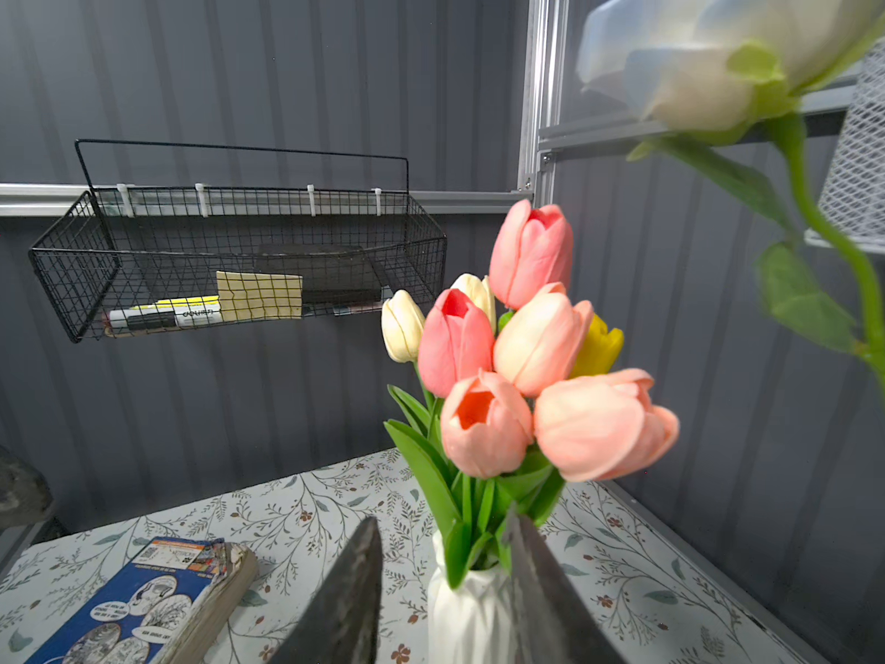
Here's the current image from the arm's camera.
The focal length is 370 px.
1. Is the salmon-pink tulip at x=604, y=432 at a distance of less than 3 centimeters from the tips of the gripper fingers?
no
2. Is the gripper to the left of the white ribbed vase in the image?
yes
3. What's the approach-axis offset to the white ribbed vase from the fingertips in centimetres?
5.5
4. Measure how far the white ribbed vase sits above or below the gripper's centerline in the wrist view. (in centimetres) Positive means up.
-15.0
